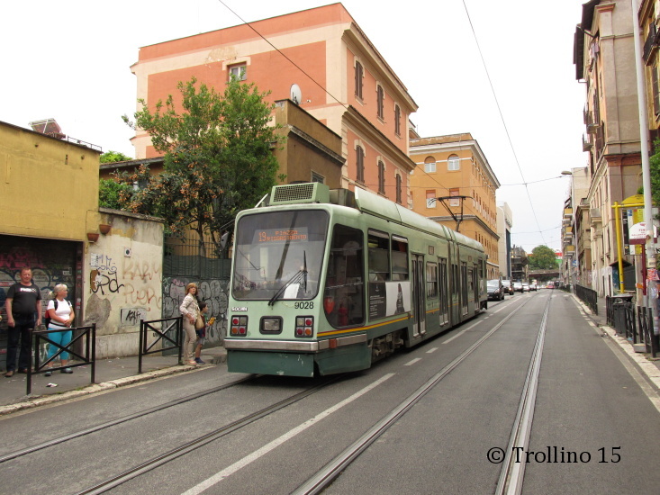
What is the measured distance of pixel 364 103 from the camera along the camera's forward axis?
26062 millimetres

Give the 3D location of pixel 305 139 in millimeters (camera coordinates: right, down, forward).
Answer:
(-920, -4104, 18969)

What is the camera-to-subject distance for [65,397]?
7332mm

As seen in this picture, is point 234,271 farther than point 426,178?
No

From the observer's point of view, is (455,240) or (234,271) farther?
(455,240)

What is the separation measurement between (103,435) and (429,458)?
3.50 meters

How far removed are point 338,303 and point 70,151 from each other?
21.8ft

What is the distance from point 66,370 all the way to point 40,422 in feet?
11.1

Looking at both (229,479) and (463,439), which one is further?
(463,439)

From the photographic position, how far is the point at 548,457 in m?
4.70

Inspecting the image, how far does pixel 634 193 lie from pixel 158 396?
29.2m

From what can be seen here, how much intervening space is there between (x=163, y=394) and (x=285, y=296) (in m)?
2.33

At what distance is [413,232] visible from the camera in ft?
38.1

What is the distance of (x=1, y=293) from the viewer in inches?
352

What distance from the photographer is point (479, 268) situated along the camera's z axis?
21.3 meters

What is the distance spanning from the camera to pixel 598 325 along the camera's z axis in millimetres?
17797

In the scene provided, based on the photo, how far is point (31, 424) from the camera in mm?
6000

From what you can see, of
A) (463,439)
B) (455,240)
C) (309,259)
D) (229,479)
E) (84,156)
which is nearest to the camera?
(229,479)

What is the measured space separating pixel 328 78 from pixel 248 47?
521cm

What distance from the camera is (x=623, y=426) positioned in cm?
562

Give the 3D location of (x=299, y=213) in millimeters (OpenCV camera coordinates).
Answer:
(-488, -538, 7996)

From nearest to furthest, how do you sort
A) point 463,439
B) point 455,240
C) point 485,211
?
point 463,439
point 455,240
point 485,211

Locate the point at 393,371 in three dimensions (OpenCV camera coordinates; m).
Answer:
(1.15, 2.22, 8.99)
